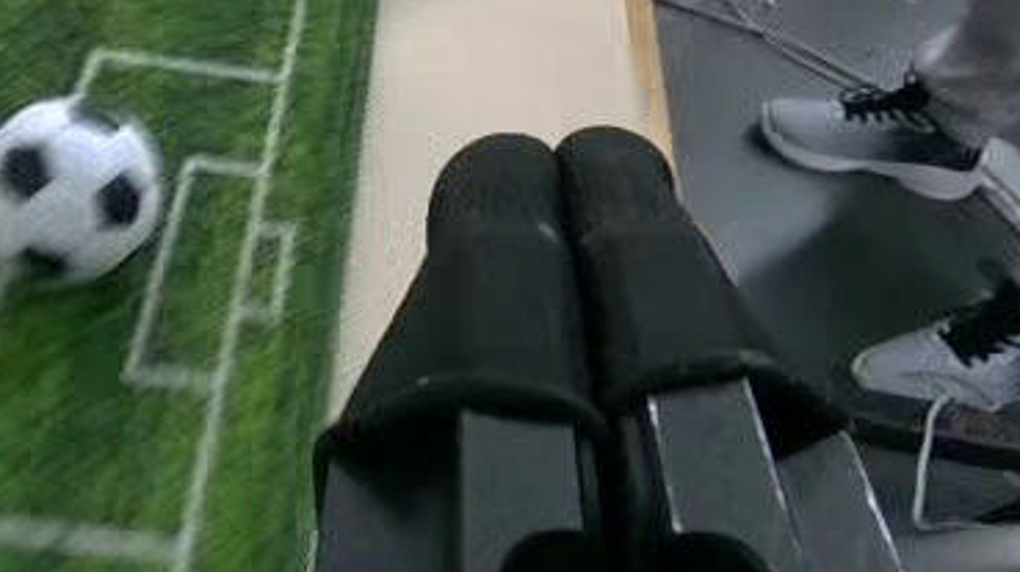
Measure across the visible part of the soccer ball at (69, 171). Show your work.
Physical size ≈ 2.2 cm
Opposite edges: (31, 274), (93, 111)
Size in pixels = √((93 - 31)² + (274 - 111)²) = 174 px
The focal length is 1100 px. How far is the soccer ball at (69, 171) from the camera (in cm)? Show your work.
Depth = focal length × physical size / size in pixels = 1100 × 2.2 / 174 = 13.9 cm
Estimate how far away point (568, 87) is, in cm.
18.7
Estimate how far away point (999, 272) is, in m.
1.070
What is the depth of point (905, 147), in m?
1.121
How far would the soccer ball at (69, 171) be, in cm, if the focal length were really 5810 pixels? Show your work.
Depth = focal length × physical size / size in pixels = 5810 × 2.2 / 174 = 73.5 cm
